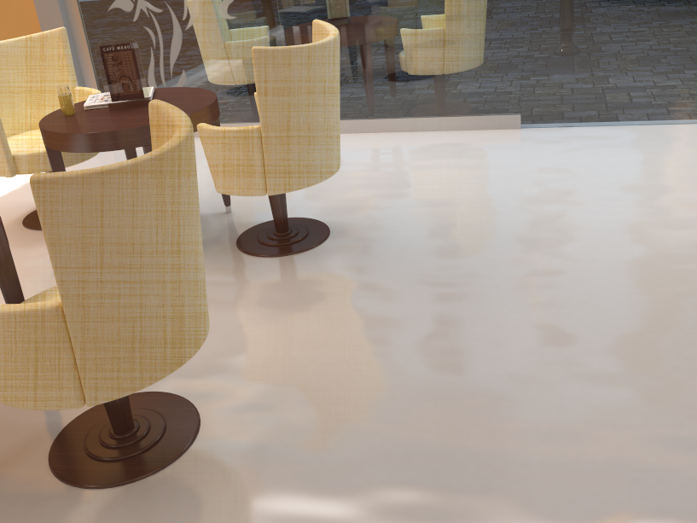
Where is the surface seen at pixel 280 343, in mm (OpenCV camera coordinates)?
(-261, 314, 2927)

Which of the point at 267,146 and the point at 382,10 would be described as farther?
the point at 382,10

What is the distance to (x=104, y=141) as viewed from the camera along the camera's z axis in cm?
346

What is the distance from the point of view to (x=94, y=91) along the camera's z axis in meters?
4.33

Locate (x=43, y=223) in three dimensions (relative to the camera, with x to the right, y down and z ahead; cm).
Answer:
(-71, -9, 177)

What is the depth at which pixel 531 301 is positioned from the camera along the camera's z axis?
9.86 ft

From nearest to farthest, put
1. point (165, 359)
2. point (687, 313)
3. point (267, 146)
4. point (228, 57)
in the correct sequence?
point (165, 359), point (687, 313), point (267, 146), point (228, 57)

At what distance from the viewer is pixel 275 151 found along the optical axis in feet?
10.9

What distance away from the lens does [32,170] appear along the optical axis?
4.11 meters

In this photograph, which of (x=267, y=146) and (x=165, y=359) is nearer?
(x=165, y=359)

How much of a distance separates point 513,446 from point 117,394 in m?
1.14

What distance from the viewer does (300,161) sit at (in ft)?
11.1

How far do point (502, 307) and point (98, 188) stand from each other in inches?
68.2

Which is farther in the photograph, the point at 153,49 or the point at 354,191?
the point at 153,49

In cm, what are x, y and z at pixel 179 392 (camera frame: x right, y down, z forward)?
(-59, 46, 270)

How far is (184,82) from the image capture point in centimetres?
562

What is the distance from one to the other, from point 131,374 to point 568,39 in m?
3.82

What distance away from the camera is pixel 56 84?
4509 mm

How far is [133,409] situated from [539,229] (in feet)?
6.72

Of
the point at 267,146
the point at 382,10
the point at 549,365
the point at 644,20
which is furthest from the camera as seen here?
the point at 382,10

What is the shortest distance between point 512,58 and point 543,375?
2993 mm

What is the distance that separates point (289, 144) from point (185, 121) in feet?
3.85

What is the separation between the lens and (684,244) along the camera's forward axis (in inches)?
130
